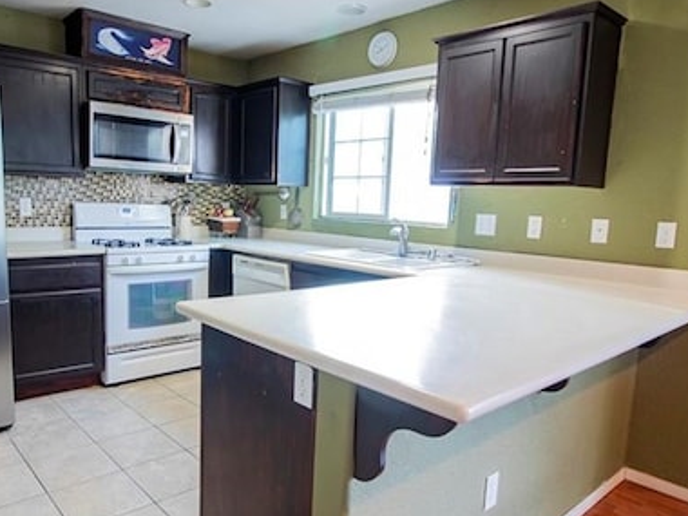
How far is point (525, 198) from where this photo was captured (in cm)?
302

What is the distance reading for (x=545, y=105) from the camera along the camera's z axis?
8.53 ft

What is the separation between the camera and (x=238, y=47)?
14.2 feet

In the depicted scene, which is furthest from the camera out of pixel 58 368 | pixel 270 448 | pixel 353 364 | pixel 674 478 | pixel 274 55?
pixel 274 55

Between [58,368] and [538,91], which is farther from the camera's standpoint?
[58,368]

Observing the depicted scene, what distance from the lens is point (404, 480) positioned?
4.77 ft

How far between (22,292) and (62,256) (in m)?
0.30

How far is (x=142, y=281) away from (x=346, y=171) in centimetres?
161

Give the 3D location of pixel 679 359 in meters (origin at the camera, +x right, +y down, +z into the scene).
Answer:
(1.43, 0.44, 2.59)

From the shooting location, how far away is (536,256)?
9.75 ft

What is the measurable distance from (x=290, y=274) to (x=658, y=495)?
2106 millimetres

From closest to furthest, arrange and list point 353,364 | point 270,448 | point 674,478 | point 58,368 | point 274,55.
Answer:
point 353,364
point 270,448
point 674,478
point 58,368
point 274,55

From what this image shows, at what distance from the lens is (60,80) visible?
11.0ft

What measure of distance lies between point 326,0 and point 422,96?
0.78 m

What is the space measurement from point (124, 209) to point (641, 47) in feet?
10.5

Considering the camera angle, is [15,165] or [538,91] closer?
[538,91]

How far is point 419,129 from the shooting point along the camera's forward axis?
3.57 meters

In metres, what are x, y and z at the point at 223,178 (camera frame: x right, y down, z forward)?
(-0.96, -0.62, 4.36)

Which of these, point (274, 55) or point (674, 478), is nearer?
point (674, 478)

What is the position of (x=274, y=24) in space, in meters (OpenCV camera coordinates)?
(-0.48, -1.53, 3.75)

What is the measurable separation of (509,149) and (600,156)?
0.38m

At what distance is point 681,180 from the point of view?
2.55 meters

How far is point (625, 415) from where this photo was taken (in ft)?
8.79
